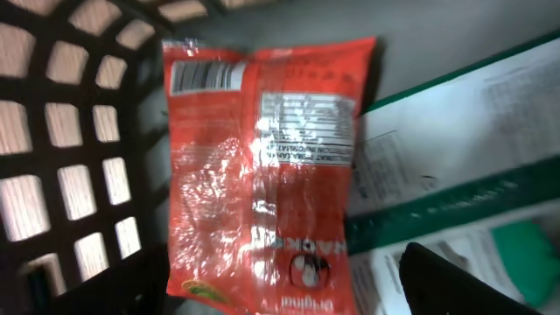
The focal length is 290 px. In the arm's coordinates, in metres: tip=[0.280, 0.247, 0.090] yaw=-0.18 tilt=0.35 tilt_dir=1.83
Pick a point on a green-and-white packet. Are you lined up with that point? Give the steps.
Green-and-white packet: at (455, 176)
Going straight down, the gripper lands at: (290, 224)
Error right in the picture ~ 0.077 m
Error up in the picture ~ 0.019 m
Picture right, in the arm's axes = (cos(yaw), sin(yaw)) = (cos(-0.18), sin(-0.18)) = (0.984, -0.179)
Picture up, in the arm's axes = (-sin(yaw), cos(yaw)) = (0.179, 0.984)
Move = error right * picture right + error up * picture up = 0.077 * (0.984, -0.179) + 0.019 * (0.179, 0.984) = (0.079, 0.005) m
Target = tip + move = (0.280, 0.247) + (0.079, 0.005) = (0.359, 0.252) m
Distance to move = sqrt(0.079**2 + 0.005**2) = 0.079 m
Lined up (within 0.02 m)? 0.079 >= 0.02, so no
